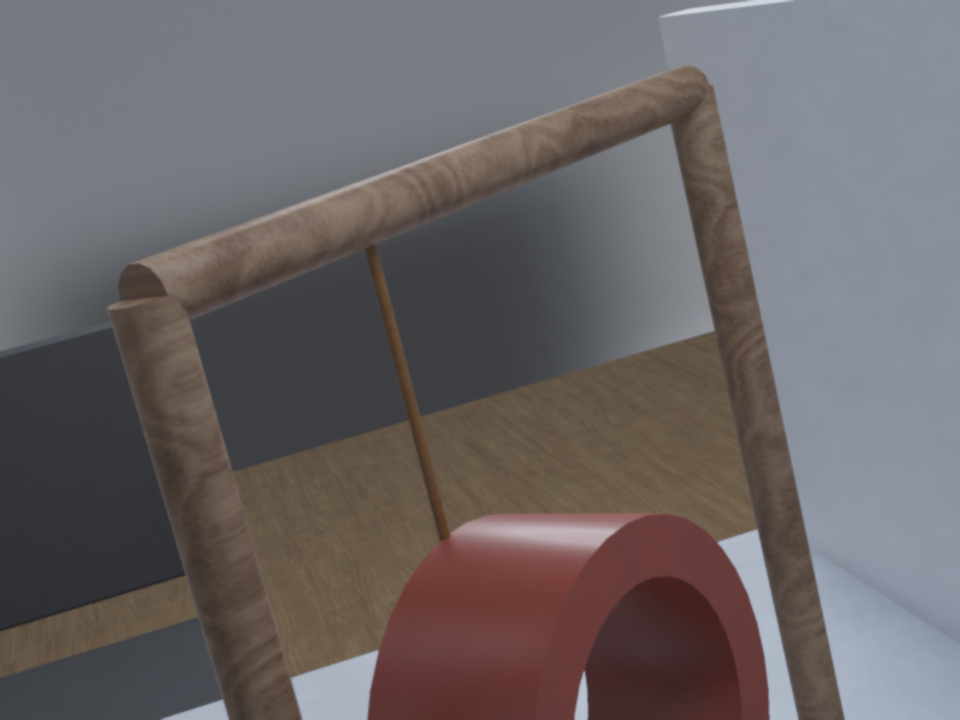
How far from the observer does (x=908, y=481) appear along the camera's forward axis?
79.5 centimetres

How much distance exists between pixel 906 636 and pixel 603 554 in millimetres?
479

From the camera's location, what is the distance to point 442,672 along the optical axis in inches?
14.74

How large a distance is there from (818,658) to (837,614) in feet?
1.06

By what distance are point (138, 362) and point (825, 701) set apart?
30.1 cm

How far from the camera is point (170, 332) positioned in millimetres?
336

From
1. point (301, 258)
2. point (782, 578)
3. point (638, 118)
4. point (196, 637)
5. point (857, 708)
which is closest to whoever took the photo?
point (301, 258)

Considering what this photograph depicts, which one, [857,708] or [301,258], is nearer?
[301,258]

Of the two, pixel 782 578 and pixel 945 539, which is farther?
pixel 945 539

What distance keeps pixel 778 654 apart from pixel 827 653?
0.29 meters

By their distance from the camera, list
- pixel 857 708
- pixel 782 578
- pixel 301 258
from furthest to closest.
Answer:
pixel 857 708
pixel 782 578
pixel 301 258

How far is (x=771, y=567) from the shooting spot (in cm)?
53.9

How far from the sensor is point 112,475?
6.599 ft

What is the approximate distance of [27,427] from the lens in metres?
1.98

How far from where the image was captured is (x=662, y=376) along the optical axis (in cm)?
455.1

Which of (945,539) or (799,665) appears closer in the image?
(799,665)

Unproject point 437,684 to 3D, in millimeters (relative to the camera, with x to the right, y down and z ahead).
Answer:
(-10, 73, 374)

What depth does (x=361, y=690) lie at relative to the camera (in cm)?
91.1

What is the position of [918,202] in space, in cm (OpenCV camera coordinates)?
(18.7, -6.7, 70.5)

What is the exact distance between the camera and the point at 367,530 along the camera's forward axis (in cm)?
382.8

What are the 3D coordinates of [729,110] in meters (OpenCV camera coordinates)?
(0.134, -0.134, 0.885)

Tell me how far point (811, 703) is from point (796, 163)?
0.35 m
